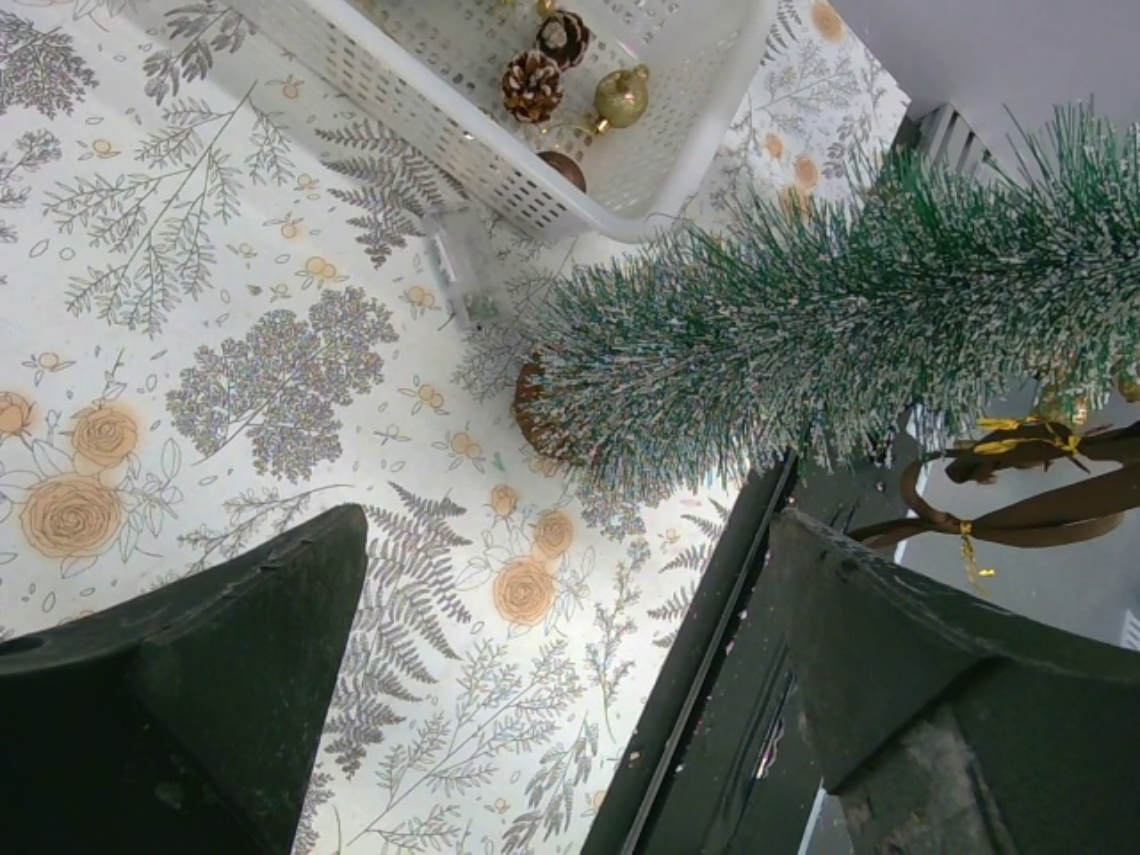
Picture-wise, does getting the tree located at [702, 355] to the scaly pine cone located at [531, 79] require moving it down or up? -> up
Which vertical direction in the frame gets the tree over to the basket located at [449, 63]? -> up
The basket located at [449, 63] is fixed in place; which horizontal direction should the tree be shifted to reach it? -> left
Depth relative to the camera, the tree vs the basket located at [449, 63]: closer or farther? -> closer
